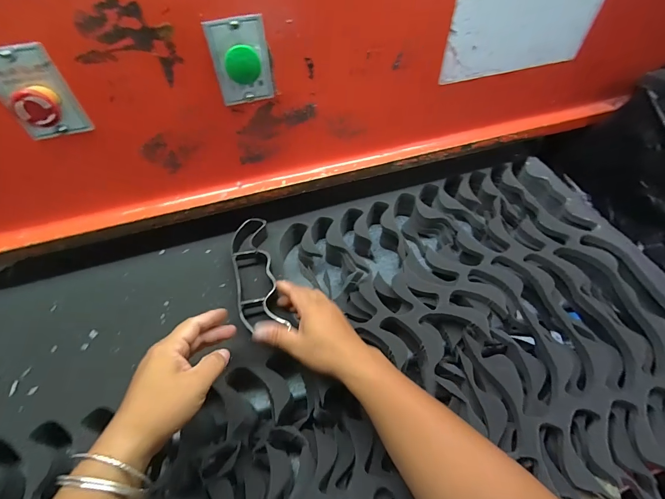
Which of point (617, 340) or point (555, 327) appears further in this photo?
point (555, 327)

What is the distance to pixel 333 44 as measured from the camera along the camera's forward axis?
39.7 cm

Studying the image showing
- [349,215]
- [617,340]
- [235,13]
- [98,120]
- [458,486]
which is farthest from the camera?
[349,215]

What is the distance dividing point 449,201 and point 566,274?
0.21 meters

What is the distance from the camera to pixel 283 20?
1.186 feet

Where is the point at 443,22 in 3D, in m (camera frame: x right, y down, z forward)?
(0.141, -0.289, 0.418)

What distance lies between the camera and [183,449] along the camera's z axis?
36.6 cm

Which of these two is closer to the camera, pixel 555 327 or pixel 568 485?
pixel 568 485

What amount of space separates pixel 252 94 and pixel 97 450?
387mm

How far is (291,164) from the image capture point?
0.51 metres

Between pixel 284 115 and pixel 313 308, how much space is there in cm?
25.9

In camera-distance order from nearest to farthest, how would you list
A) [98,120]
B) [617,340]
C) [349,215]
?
[98,120] < [617,340] < [349,215]

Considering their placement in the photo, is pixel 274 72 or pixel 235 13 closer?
pixel 235 13

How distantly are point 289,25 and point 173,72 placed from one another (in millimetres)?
140

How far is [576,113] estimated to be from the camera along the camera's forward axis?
592 millimetres

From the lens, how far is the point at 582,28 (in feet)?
1.58

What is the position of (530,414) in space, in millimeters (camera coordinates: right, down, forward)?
(244, 203, 404)

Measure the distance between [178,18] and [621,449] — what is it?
2.197 feet

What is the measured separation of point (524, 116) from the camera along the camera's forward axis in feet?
1.88

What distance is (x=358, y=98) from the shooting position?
46.0cm

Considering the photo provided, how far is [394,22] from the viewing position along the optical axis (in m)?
0.40

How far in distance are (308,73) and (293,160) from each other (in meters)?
0.13

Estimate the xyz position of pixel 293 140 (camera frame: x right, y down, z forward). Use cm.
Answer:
(-5.6, -15.8, 47.7)
